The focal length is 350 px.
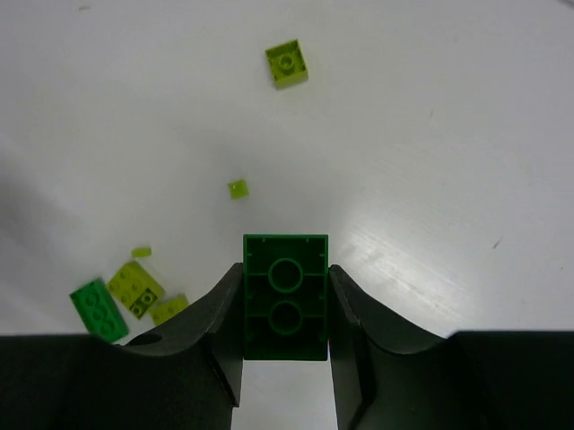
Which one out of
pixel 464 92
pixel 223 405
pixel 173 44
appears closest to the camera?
pixel 223 405

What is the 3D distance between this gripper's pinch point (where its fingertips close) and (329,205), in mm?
192

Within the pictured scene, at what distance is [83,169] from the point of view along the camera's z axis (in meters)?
0.35

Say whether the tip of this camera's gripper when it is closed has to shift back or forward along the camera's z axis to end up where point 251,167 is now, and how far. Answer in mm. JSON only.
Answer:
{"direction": "forward", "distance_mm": 191}

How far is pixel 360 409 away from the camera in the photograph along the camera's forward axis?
7.6 centimetres

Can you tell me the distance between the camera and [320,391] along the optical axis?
0.34 m

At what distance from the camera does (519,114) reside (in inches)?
12.52

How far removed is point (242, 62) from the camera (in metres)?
0.34

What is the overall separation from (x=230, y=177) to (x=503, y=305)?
0.923ft

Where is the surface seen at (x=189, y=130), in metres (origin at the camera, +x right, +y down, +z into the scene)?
(-0.102, -0.087, 0.345)

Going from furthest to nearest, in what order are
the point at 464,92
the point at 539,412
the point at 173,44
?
the point at 173,44
the point at 464,92
the point at 539,412

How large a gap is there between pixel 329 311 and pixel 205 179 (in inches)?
9.77

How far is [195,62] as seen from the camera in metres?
0.34

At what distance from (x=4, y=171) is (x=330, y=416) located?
0.41 metres

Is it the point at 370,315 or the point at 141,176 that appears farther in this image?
the point at 141,176

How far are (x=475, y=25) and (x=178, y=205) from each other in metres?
0.33

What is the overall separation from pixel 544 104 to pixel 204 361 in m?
0.37

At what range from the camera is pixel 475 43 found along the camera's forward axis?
0.32m

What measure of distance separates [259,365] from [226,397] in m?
0.26

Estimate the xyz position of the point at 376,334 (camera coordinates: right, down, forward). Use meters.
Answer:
(0.018, 0.024, 0.075)

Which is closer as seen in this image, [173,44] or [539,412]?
[539,412]

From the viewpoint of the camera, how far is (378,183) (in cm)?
33.0

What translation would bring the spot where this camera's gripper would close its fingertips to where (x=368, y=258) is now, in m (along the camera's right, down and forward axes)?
(0.073, 0.015, 0.182)

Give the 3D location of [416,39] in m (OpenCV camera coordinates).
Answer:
(0.114, -0.167, 0.325)

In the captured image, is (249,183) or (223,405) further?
(249,183)

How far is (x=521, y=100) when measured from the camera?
31.8 centimetres

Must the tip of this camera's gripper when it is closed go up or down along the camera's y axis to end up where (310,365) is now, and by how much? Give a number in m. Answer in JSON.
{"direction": "down", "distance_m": 0.118}
